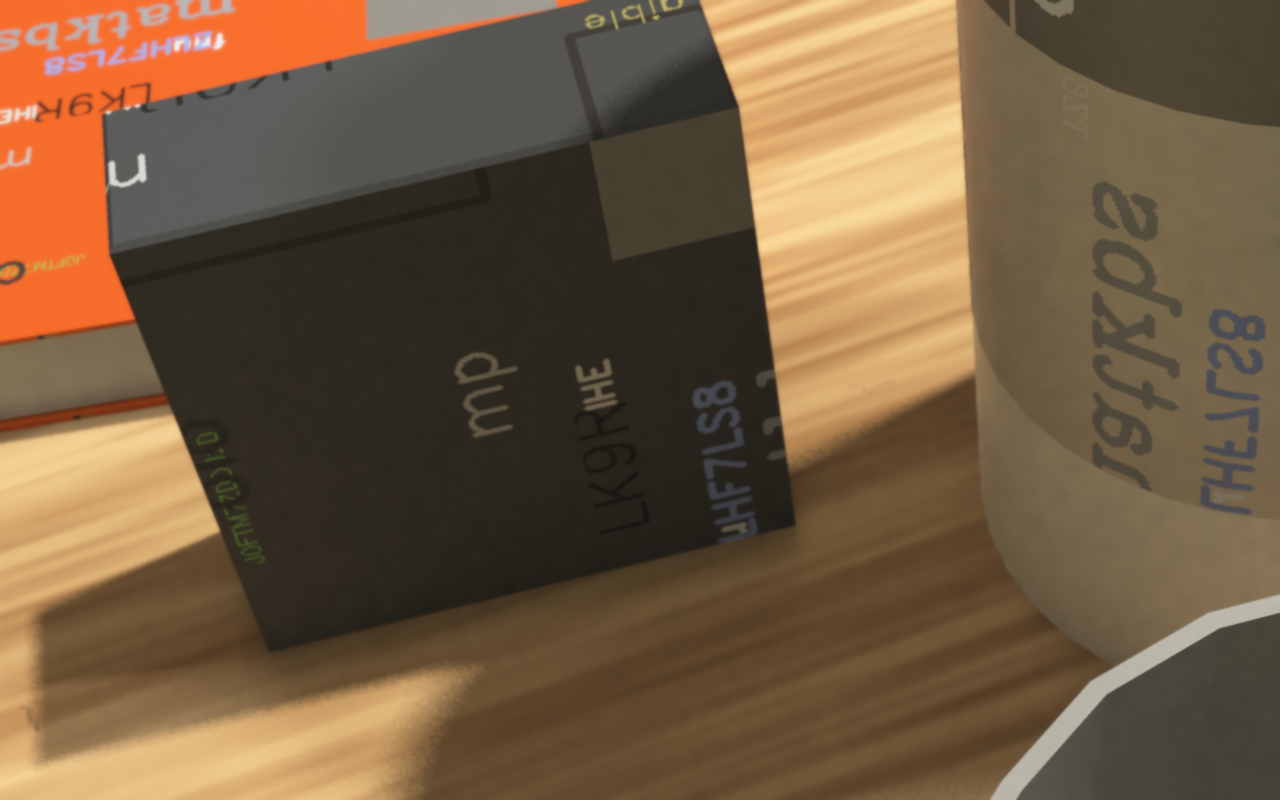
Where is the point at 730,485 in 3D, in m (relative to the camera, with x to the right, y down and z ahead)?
(0.013, 0.013, 0.351)

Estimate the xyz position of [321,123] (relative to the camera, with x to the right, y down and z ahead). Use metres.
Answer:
(-0.042, -0.036, 0.310)

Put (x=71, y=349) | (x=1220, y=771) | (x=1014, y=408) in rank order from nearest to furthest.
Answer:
(x=1220, y=771) < (x=1014, y=408) < (x=71, y=349)

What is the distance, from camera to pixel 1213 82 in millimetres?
253

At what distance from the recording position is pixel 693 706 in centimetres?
34.0

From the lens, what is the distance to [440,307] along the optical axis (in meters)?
0.316

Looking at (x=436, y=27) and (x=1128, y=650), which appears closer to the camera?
(x=1128, y=650)

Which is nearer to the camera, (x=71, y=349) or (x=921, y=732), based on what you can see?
(x=921, y=732)

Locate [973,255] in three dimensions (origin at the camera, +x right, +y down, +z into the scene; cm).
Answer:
(4.5, -1.9, 31.8)

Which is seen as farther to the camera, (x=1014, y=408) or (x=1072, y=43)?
(x=1014, y=408)

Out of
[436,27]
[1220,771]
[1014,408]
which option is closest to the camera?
[1220,771]

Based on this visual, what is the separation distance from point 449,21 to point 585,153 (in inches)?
5.32

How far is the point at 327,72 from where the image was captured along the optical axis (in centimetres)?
31.8

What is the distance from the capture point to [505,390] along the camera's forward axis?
0.329 metres

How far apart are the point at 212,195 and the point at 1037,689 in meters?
0.133

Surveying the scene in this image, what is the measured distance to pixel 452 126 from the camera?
30.6 centimetres

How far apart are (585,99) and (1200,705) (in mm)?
117

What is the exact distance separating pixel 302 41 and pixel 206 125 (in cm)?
12.1

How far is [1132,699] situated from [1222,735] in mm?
19

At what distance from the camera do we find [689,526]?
1.167 feet

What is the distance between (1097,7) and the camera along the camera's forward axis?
256mm

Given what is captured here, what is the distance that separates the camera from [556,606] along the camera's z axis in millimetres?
357

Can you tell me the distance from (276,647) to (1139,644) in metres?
0.127
